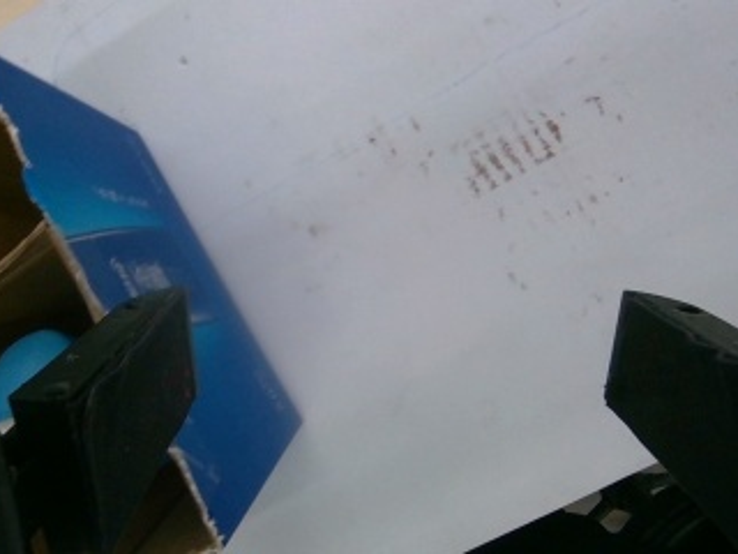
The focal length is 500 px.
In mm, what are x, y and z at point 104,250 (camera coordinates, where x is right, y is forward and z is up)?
(-123, 227, 12)

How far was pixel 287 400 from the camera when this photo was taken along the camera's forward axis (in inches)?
13.91

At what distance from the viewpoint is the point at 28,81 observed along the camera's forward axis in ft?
0.782

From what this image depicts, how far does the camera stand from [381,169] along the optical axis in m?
0.353

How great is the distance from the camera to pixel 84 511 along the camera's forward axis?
0.204 feet

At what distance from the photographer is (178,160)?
0.357 meters

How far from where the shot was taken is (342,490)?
1.188ft

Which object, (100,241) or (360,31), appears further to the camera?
(360,31)

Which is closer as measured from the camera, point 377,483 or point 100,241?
point 100,241

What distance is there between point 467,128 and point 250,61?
0.529ft

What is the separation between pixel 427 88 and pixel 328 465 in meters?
0.277

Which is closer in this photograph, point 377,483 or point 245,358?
point 245,358

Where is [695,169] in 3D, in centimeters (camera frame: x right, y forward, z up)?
(22.0, 34.5, 7.3)

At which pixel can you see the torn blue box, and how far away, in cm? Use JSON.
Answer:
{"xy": [132, 204], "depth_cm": 28.3}

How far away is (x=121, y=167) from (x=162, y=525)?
0.206 meters

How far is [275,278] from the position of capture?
0.358 meters

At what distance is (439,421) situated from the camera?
35.8 cm

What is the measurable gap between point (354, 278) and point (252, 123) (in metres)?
0.133
